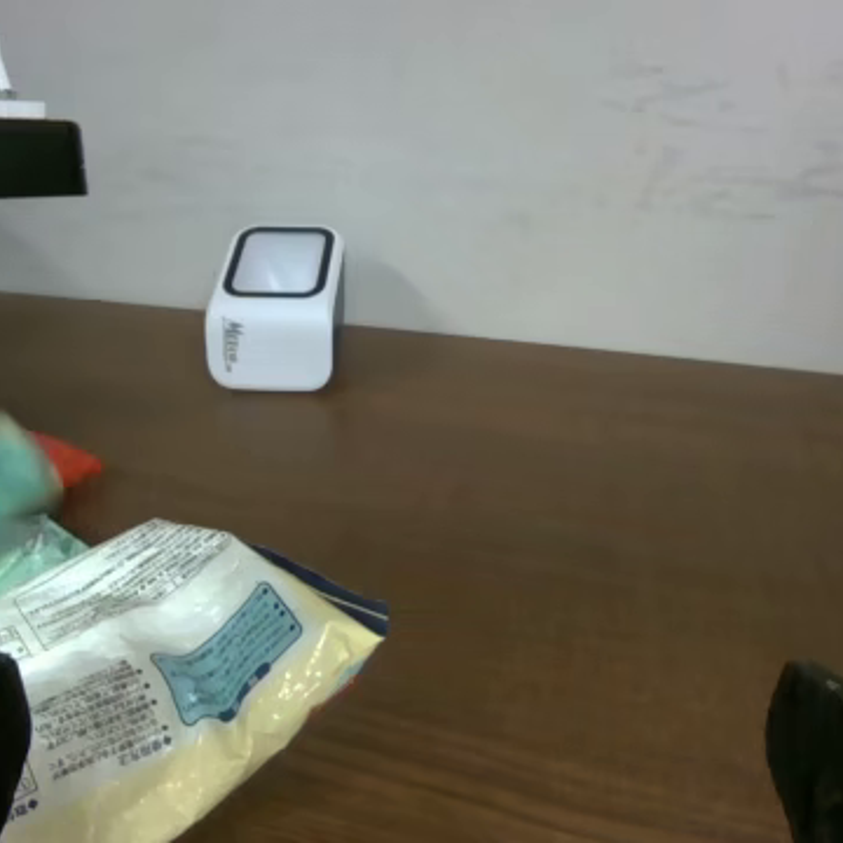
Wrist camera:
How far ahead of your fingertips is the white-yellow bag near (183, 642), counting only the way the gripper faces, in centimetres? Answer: 16.1 centimetres.
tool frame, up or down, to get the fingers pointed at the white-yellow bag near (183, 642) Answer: Down.
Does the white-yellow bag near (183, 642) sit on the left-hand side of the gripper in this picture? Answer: Yes.
